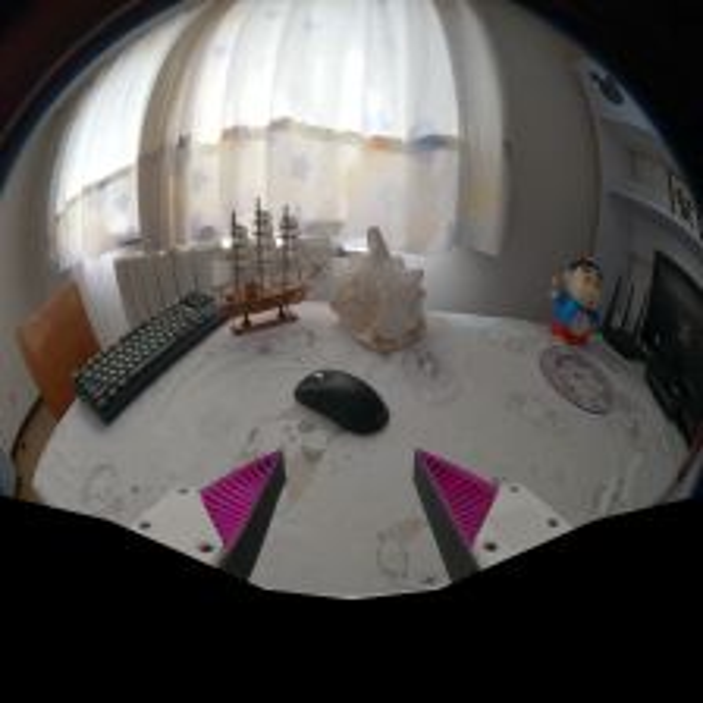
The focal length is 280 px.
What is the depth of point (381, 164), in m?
0.564
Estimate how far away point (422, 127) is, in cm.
47.8
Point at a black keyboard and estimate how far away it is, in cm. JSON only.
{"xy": [149, 353], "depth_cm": 34.7}
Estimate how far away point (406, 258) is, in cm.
77.9
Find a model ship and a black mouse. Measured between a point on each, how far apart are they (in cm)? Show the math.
Model ship: pixel (268, 265), depth ≈ 44.1 cm
Black mouse: pixel (343, 400), depth ≈ 31.9 cm
Gap across the image ≈ 24.4 cm
Depth gap = 44.1 - 31.9 = 12.2 cm
Total distance = √(gap across the image² + depth gap²) = √(24.4² + 12.2²) = 27.3 cm
